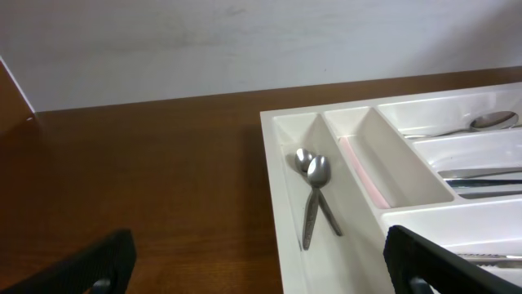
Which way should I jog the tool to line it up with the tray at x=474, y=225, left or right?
The answer is right.
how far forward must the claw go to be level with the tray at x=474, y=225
Approximately 120 millimeters.
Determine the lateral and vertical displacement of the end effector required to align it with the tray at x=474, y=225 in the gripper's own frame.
The gripper should go 201 millimeters to the right and 103 millimeters down.
